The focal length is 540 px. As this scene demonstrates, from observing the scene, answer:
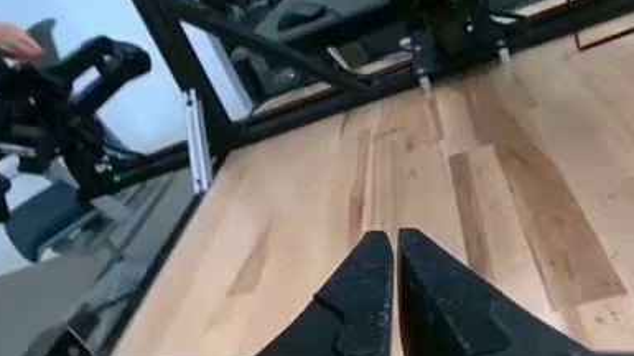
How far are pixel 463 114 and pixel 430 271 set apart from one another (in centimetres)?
54.0

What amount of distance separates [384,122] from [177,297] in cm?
32.5

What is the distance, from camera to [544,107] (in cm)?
53.4

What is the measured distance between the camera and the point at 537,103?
55.0 cm

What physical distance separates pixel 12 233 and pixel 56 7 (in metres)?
1.500

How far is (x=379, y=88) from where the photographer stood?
0.740 metres

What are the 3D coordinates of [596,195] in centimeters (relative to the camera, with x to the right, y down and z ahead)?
(20.9, 1.3, 38.8)

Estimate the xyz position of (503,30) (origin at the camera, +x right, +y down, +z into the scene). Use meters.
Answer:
(0.251, -0.199, 0.702)

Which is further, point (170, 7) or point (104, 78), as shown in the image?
point (104, 78)

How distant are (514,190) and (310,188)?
0.767 ft

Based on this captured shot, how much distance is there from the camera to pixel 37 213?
1955 mm

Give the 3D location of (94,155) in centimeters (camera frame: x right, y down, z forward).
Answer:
(-35.8, -3.6, 87.6)

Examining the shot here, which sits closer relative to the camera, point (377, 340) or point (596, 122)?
point (377, 340)

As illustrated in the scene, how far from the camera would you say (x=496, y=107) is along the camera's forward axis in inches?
22.78

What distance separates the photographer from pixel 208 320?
1.511 feet

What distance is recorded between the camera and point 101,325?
1.621ft

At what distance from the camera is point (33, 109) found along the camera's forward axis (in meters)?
0.801

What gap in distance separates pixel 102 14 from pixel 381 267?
315.6cm

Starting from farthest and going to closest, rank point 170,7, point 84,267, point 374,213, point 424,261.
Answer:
point 84,267 → point 170,7 → point 374,213 → point 424,261

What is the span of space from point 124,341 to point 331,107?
420mm

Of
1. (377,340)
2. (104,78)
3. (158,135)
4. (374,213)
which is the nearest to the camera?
(377,340)

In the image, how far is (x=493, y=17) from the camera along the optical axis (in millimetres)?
701

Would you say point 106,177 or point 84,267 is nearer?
point 106,177
